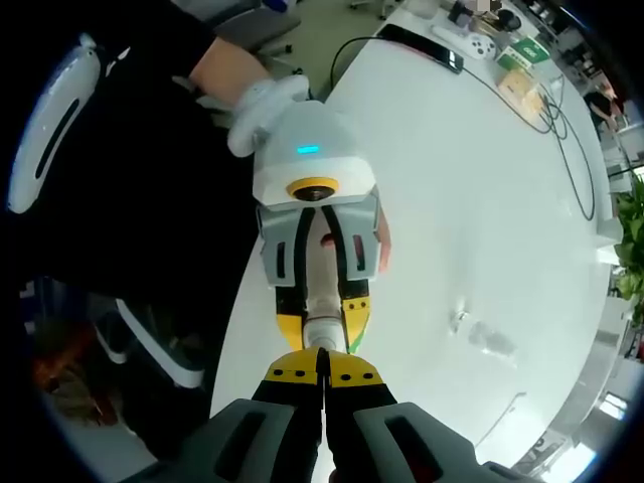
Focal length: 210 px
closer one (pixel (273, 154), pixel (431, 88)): pixel (273, 154)
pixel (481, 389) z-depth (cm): 23.9
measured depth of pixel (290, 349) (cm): 23.2
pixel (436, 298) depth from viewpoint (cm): 23.6
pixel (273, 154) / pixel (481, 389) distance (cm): 43.2
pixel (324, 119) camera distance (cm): 8.8
